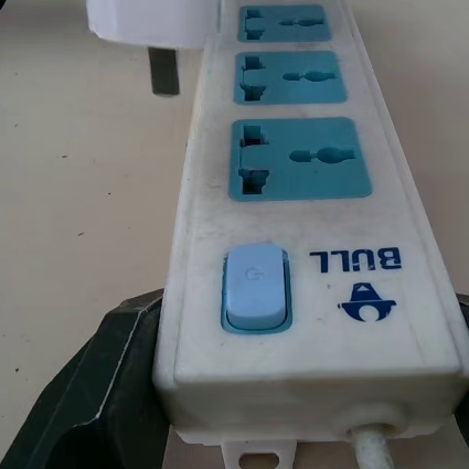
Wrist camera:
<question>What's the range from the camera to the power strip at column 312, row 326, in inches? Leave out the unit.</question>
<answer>2.9</answer>
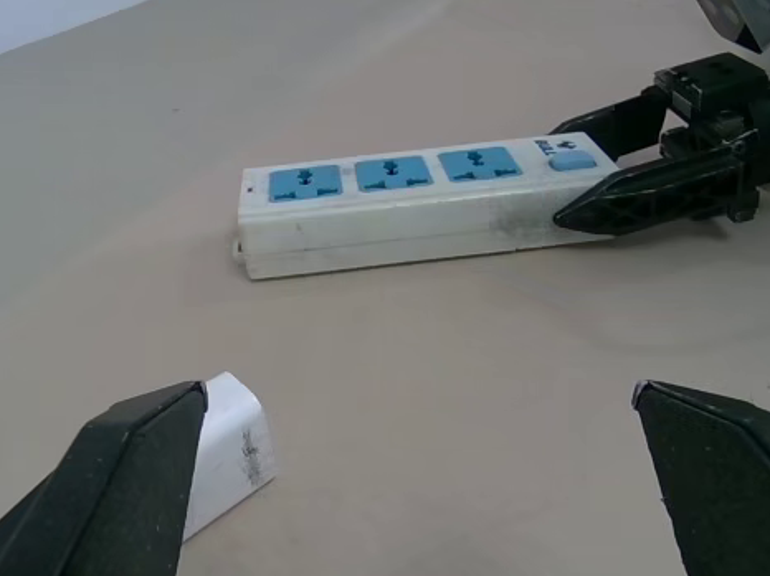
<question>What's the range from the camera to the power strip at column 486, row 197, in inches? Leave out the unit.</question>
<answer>11.1</answer>
